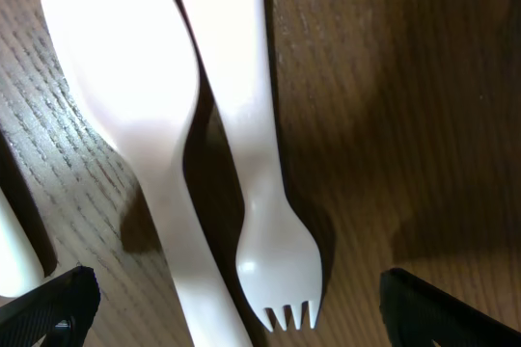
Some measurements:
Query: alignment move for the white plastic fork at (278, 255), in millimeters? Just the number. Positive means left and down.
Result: -15, -6
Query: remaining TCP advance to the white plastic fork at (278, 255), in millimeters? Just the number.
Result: 7
